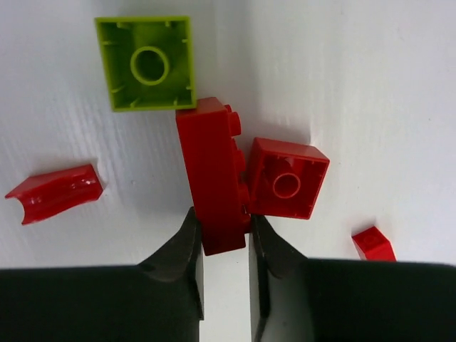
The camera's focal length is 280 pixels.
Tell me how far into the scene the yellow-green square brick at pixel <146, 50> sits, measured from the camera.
9.9 centimeters
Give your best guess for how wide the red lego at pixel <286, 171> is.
3.4 centimeters
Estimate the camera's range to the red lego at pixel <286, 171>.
12.5 centimeters
